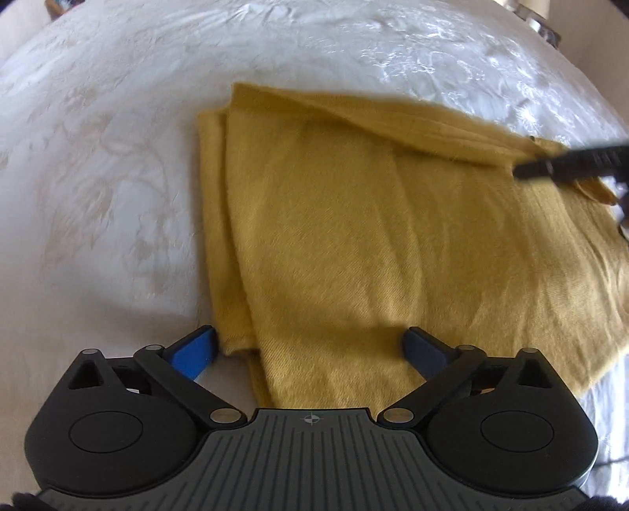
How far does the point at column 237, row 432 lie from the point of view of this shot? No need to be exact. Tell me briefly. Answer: About 0.05 meters from the camera.
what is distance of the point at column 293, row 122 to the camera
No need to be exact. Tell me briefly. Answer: About 0.17 meters from the camera.
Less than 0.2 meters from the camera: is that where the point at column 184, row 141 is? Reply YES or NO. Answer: YES.
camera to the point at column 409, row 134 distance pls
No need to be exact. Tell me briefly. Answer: The point at column 409, row 134 sits about 0.18 meters away.
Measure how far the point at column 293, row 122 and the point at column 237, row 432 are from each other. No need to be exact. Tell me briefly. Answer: roughly 0.17 meters
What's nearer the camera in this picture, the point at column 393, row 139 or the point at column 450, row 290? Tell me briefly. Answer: The nearer one is the point at column 450, row 290.
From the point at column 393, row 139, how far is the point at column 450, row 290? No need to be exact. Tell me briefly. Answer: Best guess: 0.10 meters.
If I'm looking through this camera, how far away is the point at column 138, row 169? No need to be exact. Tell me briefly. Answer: 0.15 meters from the camera.
